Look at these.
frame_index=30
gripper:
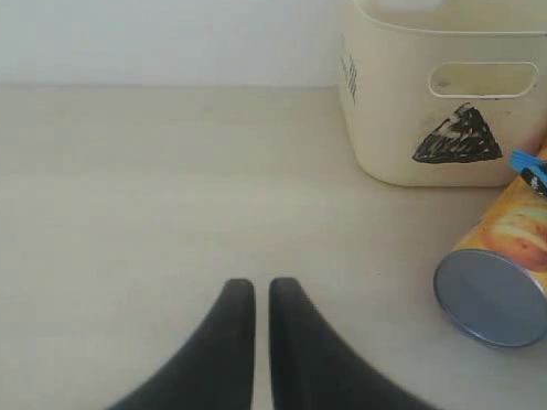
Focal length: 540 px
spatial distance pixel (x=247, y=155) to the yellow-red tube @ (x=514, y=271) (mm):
285
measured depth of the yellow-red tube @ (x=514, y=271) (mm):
301
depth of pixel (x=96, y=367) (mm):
322
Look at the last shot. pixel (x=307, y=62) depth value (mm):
644
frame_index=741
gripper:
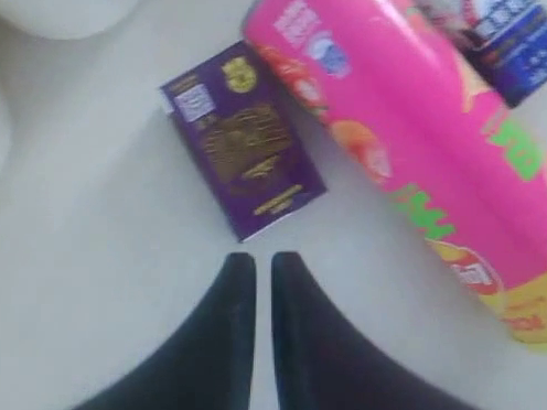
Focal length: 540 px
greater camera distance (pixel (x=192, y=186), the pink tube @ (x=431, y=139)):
pixel (x=192, y=186)
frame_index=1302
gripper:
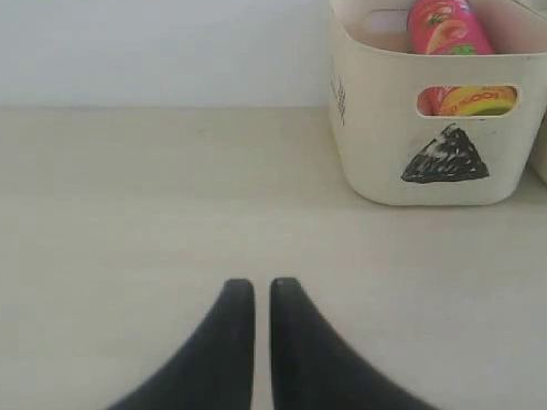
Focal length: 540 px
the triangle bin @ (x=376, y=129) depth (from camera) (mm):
434
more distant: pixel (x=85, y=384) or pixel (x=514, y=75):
pixel (x=514, y=75)
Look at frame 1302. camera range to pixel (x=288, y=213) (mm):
478
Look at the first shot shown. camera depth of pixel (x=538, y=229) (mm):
317
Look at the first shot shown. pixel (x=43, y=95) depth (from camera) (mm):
636
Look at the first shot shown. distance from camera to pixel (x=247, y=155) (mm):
525
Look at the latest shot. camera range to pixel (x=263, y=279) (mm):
405
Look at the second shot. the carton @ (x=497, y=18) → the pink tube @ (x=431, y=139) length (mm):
69
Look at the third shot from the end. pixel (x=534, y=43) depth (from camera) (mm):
376
